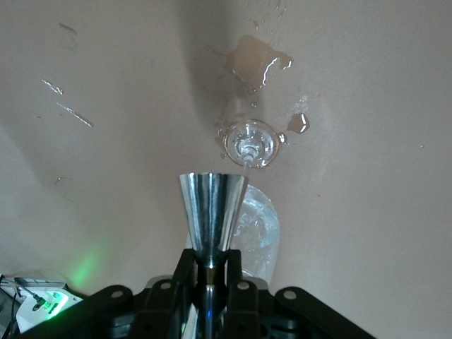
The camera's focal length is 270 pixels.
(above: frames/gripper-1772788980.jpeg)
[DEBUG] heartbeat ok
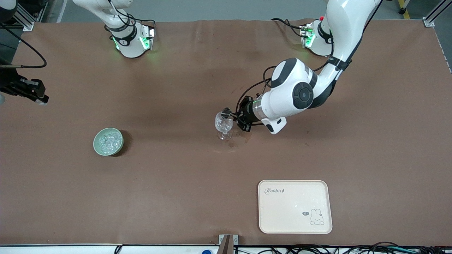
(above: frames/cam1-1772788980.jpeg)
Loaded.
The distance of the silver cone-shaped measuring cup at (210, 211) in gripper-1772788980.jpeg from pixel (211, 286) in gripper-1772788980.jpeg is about 4 cm.
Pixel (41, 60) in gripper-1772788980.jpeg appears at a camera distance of 33 cm.
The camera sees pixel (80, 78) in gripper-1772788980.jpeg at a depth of 33 cm.
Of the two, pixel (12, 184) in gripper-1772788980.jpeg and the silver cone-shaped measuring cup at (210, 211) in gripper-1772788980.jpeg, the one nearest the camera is the silver cone-shaped measuring cup at (210, 211) in gripper-1772788980.jpeg.
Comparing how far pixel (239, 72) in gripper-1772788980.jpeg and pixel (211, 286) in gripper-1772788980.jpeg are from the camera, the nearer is pixel (211, 286) in gripper-1772788980.jpeg.
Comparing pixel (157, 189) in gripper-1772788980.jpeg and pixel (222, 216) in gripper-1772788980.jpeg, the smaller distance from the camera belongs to pixel (222, 216) in gripper-1772788980.jpeg.
